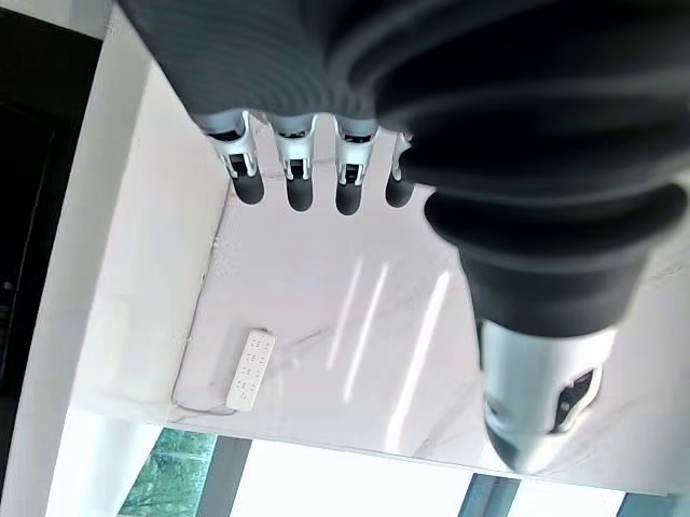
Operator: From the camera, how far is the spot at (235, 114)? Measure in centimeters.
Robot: About 10.2 cm.
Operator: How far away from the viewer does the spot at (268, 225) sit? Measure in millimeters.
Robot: It's roughly 789 mm from the lens.
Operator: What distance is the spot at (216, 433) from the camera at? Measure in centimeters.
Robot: Roughly 84.5 cm from the viewpoint.
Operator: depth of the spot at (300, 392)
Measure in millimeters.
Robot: Looks like 878 mm.
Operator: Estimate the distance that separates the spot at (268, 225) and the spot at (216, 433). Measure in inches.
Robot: I get 21.2 in.
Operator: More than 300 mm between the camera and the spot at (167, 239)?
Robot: Yes
